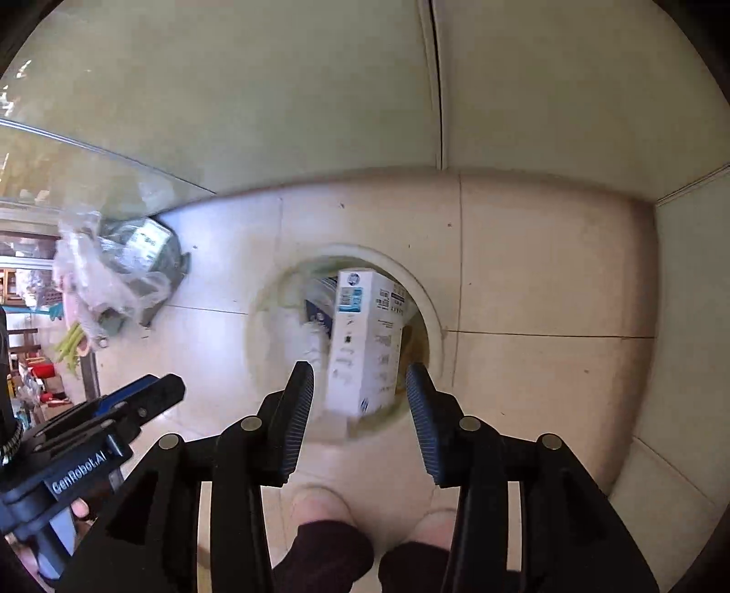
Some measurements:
So how far away from us is the surface at column 393, row 437 in this picture? Report lengths in m.
Its depth is about 0.364 metres.
So how far away from us is the surface at column 507, row 159 in this picture? Report lengths in m.
Its depth is about 0.200 metres.
So how far away from us is the surface at column 217, row 343 in this picture? Report lengths in m.
Its depth is about 0.442 metres.
So how far away from us is the surface at column 281, row 198 in this picture? Report lengths in m.
Its depth is about 0.392 metres.
So how far away from us is the surface at column 342, row 149 in this picture? Report lengths in m.
Its depth is about 0.226 metres.
So how far away from us is the surface at column 517, row 190 in this picture? Report lengths in m.
Its depth is about 0.283 metres.
